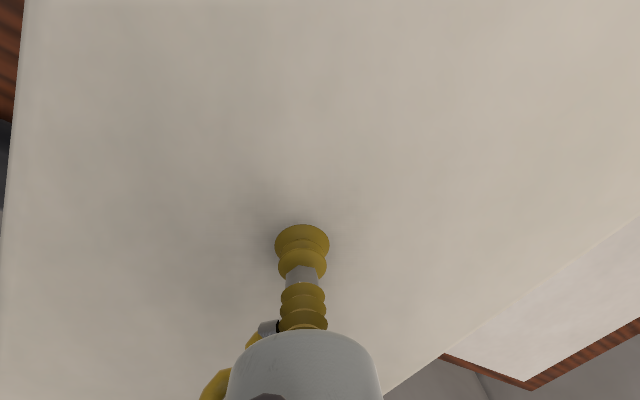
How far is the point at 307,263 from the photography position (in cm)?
10.6

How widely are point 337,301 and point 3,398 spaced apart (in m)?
0.222

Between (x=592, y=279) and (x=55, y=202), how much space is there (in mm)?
913

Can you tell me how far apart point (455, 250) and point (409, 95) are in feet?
0.259

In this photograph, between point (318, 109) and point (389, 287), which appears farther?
point (389, 287)

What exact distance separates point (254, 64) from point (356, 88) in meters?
0.033

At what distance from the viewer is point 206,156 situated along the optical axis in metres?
0.098

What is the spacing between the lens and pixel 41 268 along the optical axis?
0.390 ft

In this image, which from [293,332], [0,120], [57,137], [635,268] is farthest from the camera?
[635,268]

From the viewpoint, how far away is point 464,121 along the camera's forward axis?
0.319 feet

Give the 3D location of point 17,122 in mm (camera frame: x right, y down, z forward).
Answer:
(-100, -26, 89)

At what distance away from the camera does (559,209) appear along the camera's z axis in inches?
4.77

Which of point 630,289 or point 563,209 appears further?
point 630,289

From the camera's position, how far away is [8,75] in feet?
1.134

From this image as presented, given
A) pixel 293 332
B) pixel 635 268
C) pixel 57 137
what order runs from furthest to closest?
pixel 635 268 > pixel 57 137 > pixel 293 332

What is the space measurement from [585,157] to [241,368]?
0.474 feet

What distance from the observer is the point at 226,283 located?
0.131 metres

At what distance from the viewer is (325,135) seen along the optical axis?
9.7 centimetres

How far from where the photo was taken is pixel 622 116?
10.0 cm

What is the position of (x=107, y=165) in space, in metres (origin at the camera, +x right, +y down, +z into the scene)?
(-0.076, -0.012, 0.097)

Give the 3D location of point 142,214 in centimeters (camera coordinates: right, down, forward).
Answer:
(-7.1, 0.6, 10.8)

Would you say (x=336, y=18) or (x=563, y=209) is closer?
(x=336, y=18)

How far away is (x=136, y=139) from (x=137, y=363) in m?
0.143
